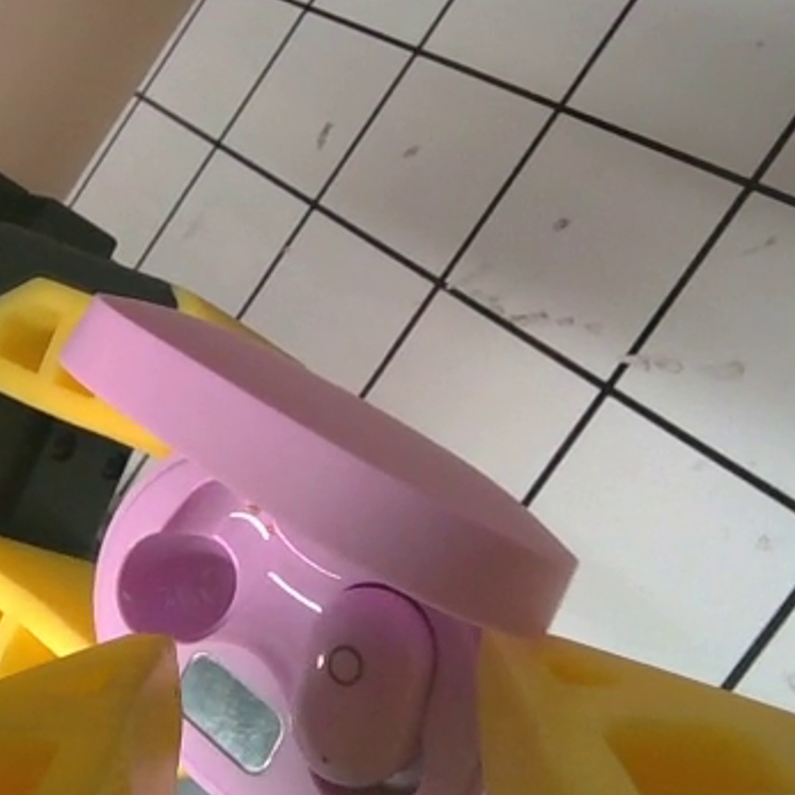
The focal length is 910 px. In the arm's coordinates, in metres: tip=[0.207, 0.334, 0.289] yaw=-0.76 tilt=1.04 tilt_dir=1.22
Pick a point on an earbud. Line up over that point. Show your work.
Earbud: pixel (373, 655)
Going straight down, the gripper lands at: (364, 682)
Offset right in the picture ~ 0.001 m
Offset up in the picture ~ 0.003 m
Picture right, in the arm's axes = (cos(yaw), sin(yaw)) = (cos(-0.76), sin(-0.76)) = (0.725, -0.689)
Picture up, in the arm's axes = (-sin(yaw), cos(yaw)) = (0.689, 0.725)
Move = offset right * picture right + offset up * picture up = 0.001 * (0.725, -0.689) + 0.003 * (0.689, 0.725) = (0.003, 0.001) m
New position = tip + move = (0.207, 0.334) + (0.003, 0.001) = (0.210, 0.335) m
Distance to move = sqrt(0.003**2 + 0.001**2) = 0.003 m
Lined up before moving (within 0.02 m)? 0.003 < 0.02, so yes
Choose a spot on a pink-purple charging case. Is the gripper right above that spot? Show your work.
Pink-purple charging case: pixel (380, 603)
Going straight down, the gripper lands at: (364, 682)
Offset right in the picture ~ 0.002 m
Offset up in the picture ~ 0.008 m
Picture right, in the arm's axes = (cos(yaw), sin(yaw)) = (cos(-0.76), sin(-0.76)) = (0.725, -0.689)
Picture up, in the arm's axes = (-sin(yaw), cos(yaw)) = (0.689, 0.725)
Move = offset right * picture right + offset up * picture up = 0.002 * (0.725, -0.689) + 0.008 * (0.689, 0.725) = (0.007, 0.004) m
New position = tip + move = (0.207, 0.334) + (0.007, 0.004) = (0.214, 0.338) m
Distance to move = sqrt(0.007**2 + 0.004**2) = 0.008 m
Lined up (within 0.02 m)? 0.008 < 0.02, so yes
